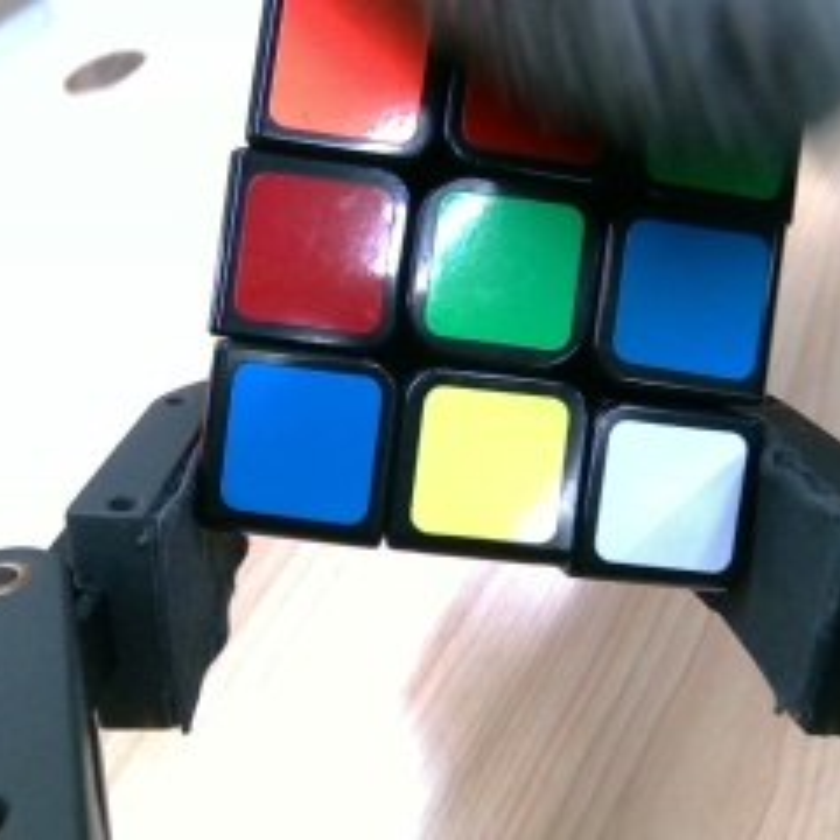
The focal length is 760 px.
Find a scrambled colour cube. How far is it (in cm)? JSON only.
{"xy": [505, 278], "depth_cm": 8.2}
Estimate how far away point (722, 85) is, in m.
0.067
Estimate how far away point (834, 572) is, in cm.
7.3
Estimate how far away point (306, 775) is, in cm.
15.9
